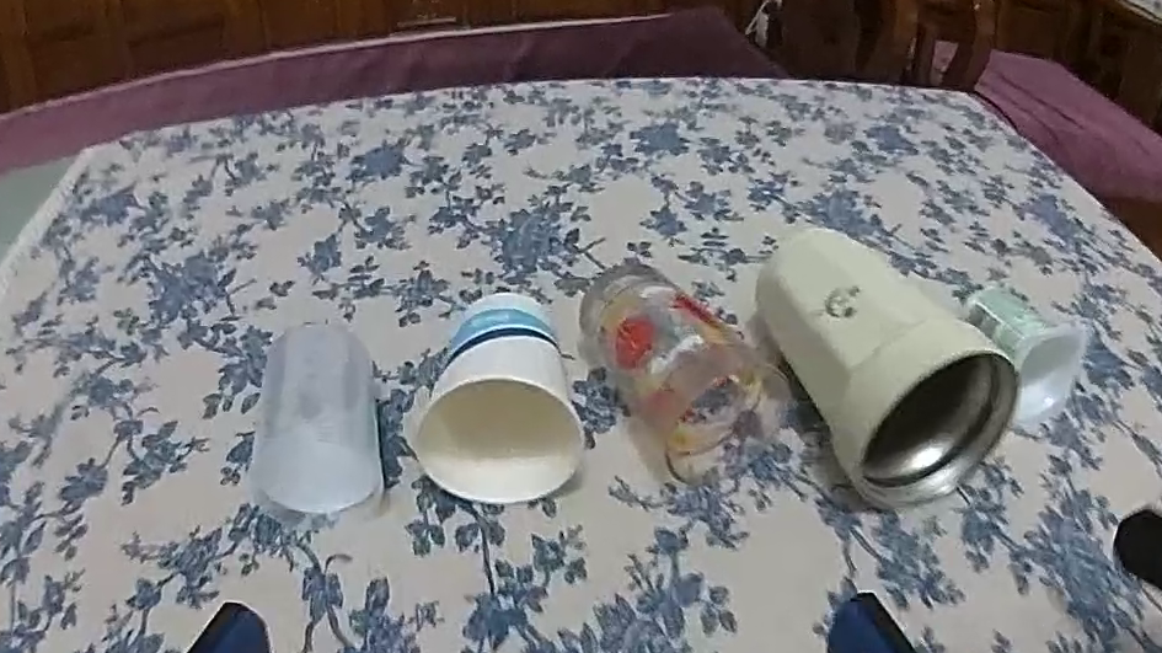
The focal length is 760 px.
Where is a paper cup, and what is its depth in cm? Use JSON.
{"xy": [501, 433], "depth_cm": 32.5}
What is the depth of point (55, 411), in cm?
38.2
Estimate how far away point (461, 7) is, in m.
1.208
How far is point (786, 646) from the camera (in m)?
0.287
